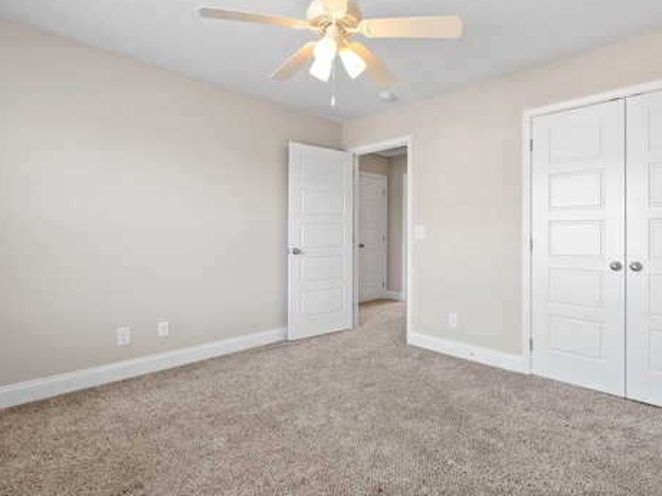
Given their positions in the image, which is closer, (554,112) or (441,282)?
(554,112)

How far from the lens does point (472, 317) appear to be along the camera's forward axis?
11.1ft

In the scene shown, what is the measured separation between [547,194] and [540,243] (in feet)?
1.28

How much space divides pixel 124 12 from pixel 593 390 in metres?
4.03

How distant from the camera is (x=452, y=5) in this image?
212 centimetres

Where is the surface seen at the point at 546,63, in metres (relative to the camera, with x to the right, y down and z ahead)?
(1.70, -1.45, 2.82)

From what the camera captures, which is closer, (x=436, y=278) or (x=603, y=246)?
(x=603, y=246)

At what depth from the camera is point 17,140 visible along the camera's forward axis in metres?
2.68

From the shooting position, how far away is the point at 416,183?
12.5 feet

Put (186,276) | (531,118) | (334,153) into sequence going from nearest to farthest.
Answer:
(531,118) → (186,276) → (334,153)

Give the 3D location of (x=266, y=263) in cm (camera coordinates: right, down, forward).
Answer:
(-63, 15, 403)

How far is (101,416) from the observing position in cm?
256

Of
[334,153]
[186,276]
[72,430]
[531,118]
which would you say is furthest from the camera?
[334,153]

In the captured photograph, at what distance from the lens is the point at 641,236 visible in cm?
240

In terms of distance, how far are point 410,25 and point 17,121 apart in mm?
2608

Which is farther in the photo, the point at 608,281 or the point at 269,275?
the point at 269,275

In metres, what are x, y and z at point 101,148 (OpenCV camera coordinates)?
(-1.70, -0.76, 3.01)

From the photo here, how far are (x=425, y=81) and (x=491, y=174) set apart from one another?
3.29ft

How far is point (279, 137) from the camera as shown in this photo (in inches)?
160

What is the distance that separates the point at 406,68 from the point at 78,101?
2.46 meters

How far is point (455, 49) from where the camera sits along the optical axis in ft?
8.66

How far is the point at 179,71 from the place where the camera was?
3301 mm

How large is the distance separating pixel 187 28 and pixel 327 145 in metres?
2.17
